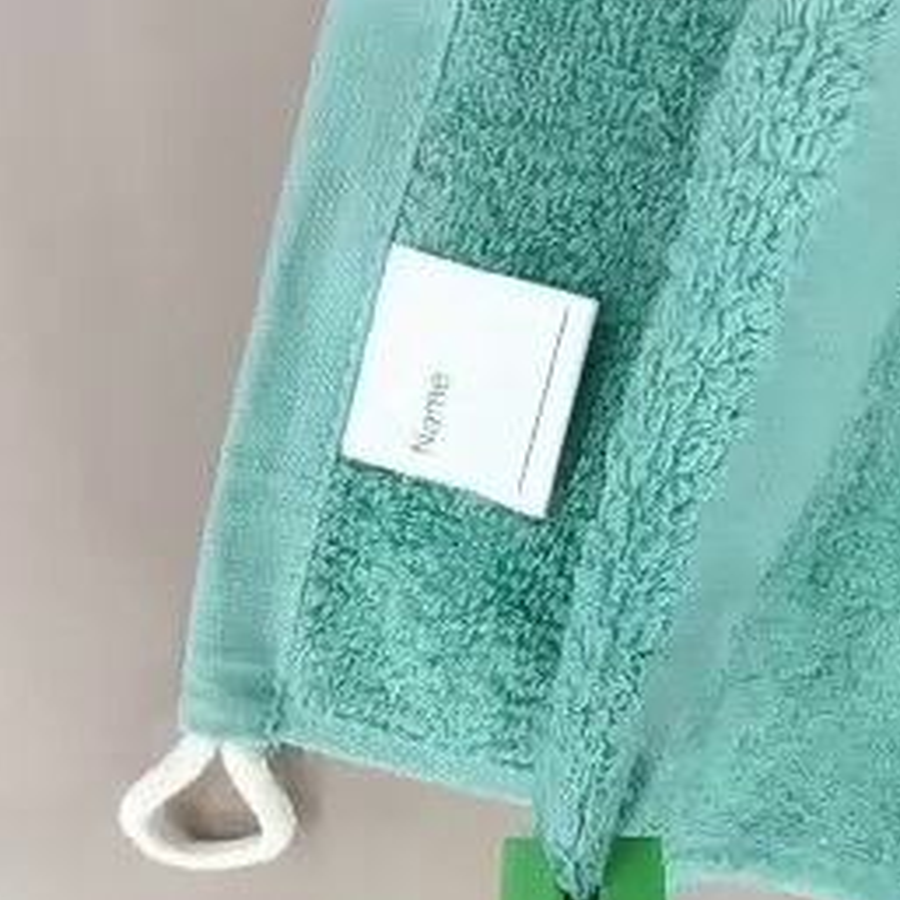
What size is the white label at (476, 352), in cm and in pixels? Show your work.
Actual size: about 3.1 cm
Edge pixels: (441, 482), (497, 276)
Size in pixels = sqrt((497 - 441)^2 + (482 - 276)^2) = 213 px
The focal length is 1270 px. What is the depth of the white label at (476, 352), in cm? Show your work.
Distance from the camera = focal length * actual size / size in pixels = 1270 * 3.1 / 213 = 18.5 cm
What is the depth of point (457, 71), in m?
0.162
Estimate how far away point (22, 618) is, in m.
0.198
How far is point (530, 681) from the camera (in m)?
0.195
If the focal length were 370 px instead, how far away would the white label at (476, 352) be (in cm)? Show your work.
Distance from the camera = focal length * actual size / size in pixels = 370 * 3.1 / 213 = 5.4 cm
